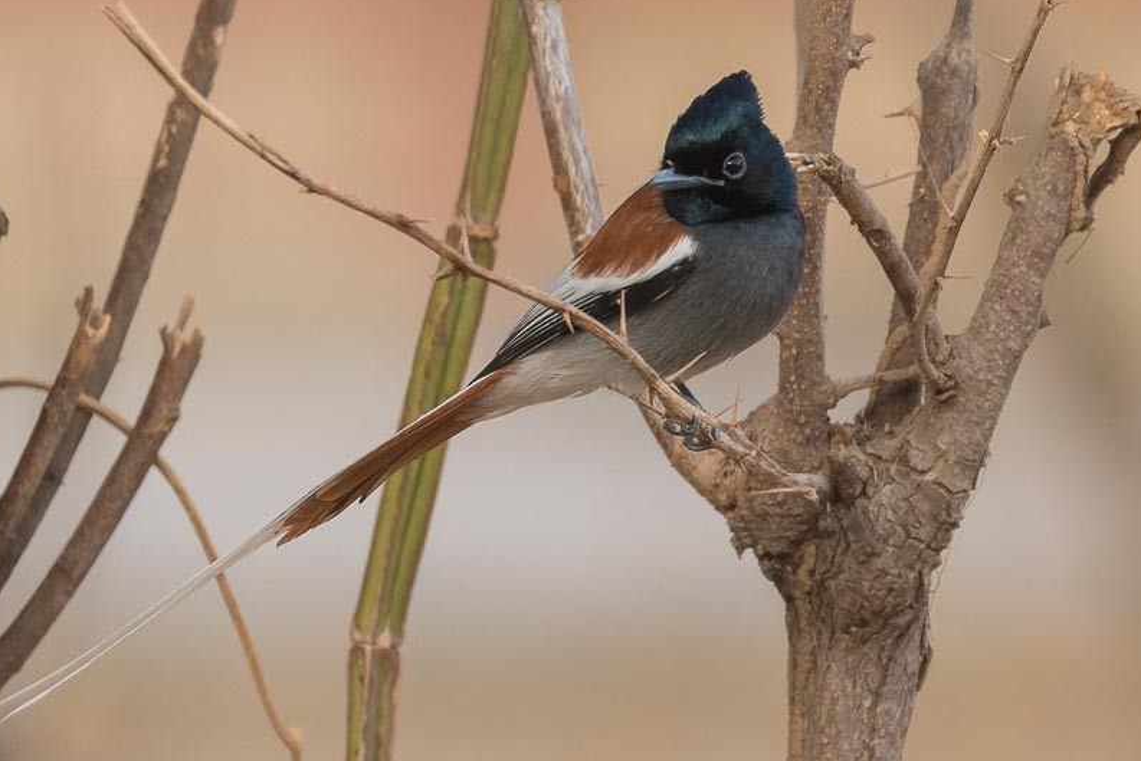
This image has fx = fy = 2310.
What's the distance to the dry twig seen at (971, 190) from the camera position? 59.9 cm
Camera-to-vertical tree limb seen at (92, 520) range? 73.8 cm
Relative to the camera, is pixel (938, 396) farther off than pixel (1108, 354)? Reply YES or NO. NO
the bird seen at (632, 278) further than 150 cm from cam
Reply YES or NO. NO
